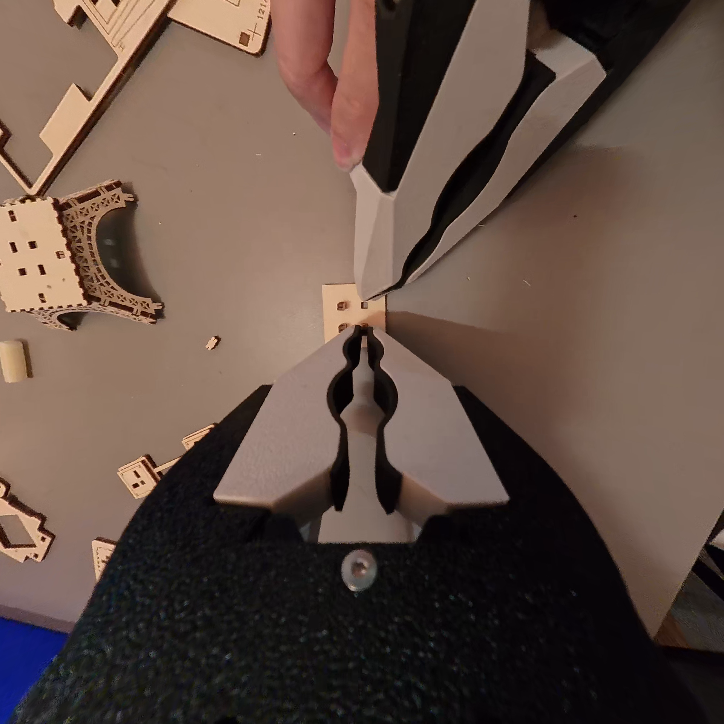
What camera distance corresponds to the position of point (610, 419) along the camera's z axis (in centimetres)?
15.2

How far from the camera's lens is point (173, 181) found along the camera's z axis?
15.2 centimetres

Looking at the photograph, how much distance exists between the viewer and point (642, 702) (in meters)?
0.038

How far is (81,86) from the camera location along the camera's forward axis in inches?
5.76

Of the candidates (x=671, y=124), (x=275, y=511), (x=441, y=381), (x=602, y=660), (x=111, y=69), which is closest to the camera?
(x=602, y=660)

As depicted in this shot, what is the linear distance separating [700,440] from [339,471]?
7.38 inches

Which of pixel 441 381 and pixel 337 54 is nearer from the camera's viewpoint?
pixel 441 381

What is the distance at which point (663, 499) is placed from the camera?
159mm

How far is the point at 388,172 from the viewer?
0.077 m

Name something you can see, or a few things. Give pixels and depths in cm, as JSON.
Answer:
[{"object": "arched tower-base assembly", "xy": [70, 258], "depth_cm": 13.8}, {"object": "cream cylinder", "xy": [13, 360], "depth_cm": 18.7}, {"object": "small pale wooden plate", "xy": [338, 296], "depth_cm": 15.4}]

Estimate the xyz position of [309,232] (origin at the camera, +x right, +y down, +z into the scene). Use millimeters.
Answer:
(-26, -64, 150)

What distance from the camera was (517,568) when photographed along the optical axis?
0.054m

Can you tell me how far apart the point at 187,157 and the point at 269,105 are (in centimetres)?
4.8

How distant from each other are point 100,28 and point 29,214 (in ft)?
0.288

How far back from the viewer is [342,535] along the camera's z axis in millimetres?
196

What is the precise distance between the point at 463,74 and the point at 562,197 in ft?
0.307

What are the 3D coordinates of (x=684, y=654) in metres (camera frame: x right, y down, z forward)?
(0.250, 0.226, 0.235)

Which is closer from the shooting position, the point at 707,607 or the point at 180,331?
the point at 180,331
